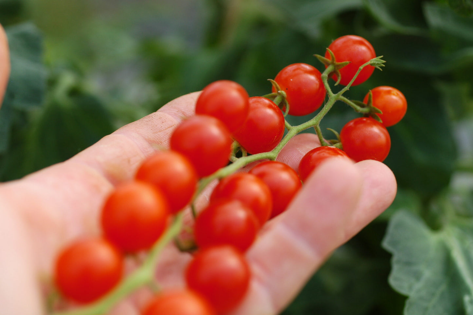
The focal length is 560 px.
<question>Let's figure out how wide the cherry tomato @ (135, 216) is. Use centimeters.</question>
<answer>2.2 centimeters.</answer>
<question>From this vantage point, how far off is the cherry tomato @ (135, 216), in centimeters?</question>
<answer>17.3 centimeters.</answer>
